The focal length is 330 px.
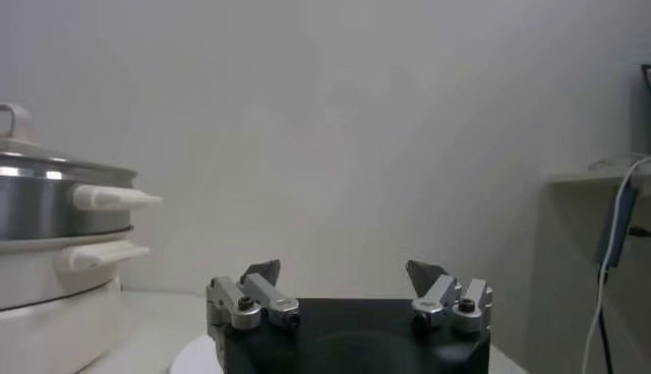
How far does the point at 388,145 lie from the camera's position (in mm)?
730

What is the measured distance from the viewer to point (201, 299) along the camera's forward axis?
62.8 centimetres

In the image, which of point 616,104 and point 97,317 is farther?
point 616,104

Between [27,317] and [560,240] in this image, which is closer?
[27,317]

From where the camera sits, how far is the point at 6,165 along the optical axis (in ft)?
0.916

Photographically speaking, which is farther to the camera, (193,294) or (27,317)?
(193,294)

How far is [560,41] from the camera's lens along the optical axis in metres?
0.787

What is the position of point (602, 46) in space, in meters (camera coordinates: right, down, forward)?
(0.663, -0.345, 0.801)

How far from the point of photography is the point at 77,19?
0.671 meters

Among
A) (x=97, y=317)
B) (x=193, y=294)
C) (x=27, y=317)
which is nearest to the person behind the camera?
(x=27, y=317)

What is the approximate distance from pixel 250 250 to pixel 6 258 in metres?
0.428

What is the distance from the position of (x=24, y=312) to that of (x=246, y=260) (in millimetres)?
407

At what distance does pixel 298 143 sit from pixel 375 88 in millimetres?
209

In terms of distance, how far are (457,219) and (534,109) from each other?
1.056ft

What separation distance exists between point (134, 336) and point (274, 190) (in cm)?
34.9

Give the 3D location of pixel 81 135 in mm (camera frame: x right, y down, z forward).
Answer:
(-500, -107, 667)

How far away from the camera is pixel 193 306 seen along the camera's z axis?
585mm

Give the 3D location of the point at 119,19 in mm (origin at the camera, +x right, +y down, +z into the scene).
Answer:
(-430, -346, 677)

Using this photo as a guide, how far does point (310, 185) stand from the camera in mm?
705

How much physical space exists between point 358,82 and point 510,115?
1.196ft

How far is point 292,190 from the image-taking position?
699 mm

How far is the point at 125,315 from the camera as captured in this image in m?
0.522

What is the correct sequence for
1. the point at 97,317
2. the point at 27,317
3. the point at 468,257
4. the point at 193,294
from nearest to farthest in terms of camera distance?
the point at 27,317 → the point at 97,317 → the point at 193,294 → the point at 468,257
